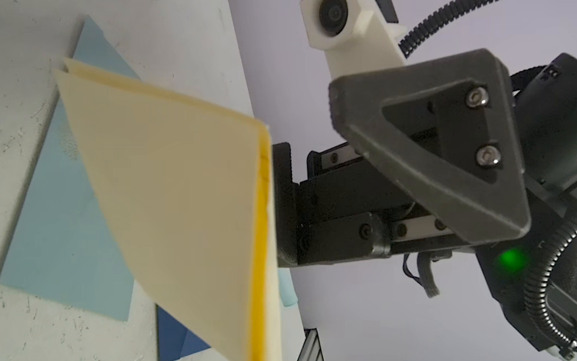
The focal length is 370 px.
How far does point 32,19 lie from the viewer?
0.277 meters

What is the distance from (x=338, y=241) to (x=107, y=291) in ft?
0.660

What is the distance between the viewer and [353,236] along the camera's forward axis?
189 mm

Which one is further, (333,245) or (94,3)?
(94,3)

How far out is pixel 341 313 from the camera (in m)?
0.778

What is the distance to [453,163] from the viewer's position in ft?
0.461

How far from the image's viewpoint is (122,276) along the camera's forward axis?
1.013 ft

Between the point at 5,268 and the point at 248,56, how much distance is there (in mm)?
610

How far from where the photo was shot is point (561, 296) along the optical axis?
0.761ft

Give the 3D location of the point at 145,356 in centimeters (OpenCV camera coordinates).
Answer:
(-12.3, 14.1, 31.7)

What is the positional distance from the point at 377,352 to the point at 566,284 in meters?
0.606

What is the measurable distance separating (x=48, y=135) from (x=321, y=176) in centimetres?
20.0

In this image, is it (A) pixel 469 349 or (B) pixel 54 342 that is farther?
(A) pixel 469 349

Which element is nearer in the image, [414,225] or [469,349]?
[414,225]

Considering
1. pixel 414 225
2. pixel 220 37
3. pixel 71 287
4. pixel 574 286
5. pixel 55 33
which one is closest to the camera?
pixel 414 225

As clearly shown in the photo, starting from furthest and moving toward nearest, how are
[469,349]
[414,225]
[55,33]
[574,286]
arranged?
[469,349] → [55,33] → [574,286] → [414,225]

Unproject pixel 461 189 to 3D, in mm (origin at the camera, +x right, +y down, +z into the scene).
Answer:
(56, 3, 123)

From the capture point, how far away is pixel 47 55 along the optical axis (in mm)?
284

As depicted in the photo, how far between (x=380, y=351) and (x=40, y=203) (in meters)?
0.706

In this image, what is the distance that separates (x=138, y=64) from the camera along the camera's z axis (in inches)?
15.46

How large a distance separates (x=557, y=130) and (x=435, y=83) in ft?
0.379

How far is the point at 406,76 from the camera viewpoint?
12.5cm

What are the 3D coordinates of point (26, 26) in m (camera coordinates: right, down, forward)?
(-0.190, -0.104, 0.270)
